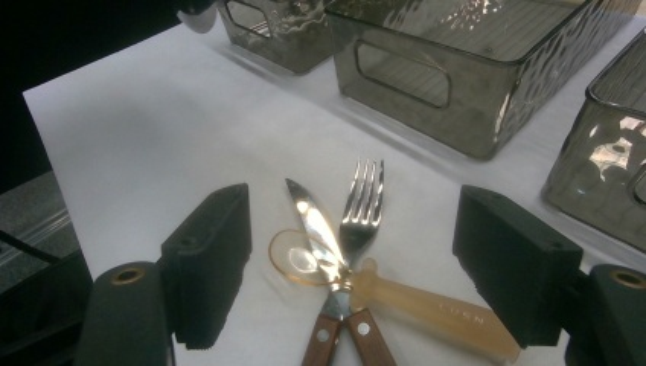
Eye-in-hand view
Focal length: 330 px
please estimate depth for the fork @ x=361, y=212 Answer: Approx. 21.8 cm
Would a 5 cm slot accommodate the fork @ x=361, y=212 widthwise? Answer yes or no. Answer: Yes
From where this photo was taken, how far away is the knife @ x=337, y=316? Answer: Approx. 17.0 cm
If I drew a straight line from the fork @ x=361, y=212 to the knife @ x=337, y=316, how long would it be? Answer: Approx. 7.1 cm
